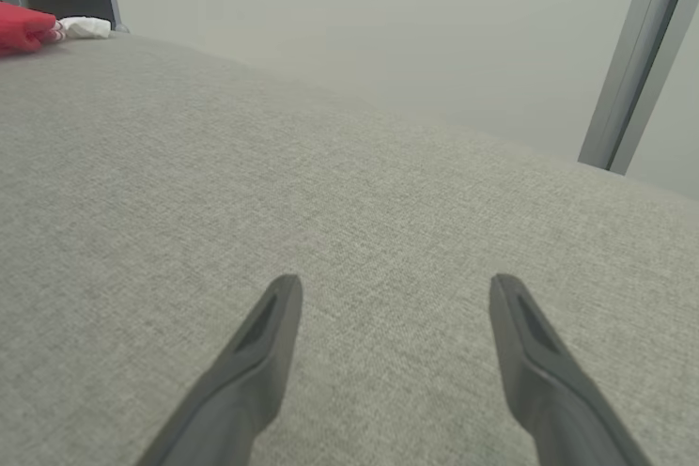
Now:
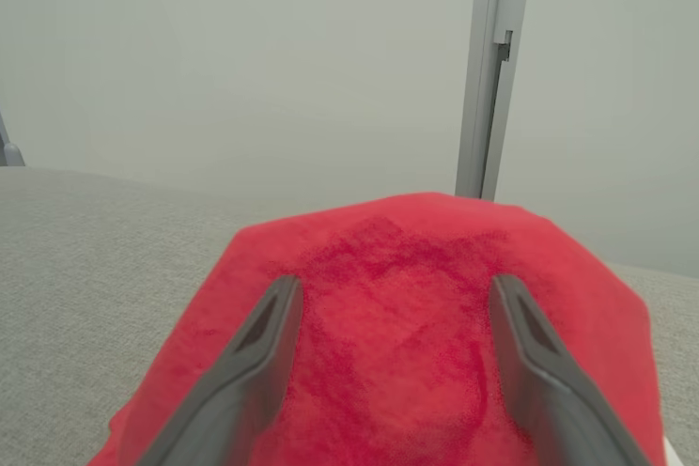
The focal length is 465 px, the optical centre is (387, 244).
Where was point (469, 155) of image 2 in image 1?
[616, 88]
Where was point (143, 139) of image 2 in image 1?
[247, 32]
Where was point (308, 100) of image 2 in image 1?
[431, 0]
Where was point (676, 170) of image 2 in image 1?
out of view
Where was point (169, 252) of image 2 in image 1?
[246, 122]
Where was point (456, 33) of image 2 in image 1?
out of view
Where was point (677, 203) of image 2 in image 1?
out of view
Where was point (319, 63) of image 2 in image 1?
out of view
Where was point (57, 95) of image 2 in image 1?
out of view
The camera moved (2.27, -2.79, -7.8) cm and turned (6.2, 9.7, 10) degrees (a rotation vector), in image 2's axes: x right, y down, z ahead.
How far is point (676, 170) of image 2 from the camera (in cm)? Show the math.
Same point in image 1: out of view, so can't triangulate
Depth by eye ≈ 55.7 cm
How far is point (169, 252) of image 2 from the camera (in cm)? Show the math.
Same point in image 1: (246, 122)
Lens distortion: small
Corrected for the turn = (246, 122) rotated by (-6.2, -9.7, -10) degrees = (142, 202)
Disparity in y = 202 - 252 = -50 px
Pixels from centre = 202 - 244 = -42 px
Depth = (focal length × move down - pixels from centre × move ahead) / disparity = (465 × (-2.79) - (-42) × (-7.8)) / (-50) = (-1297.35 - 327.6) / (-50) = -1624.95 / (-50) = 32.5 cm
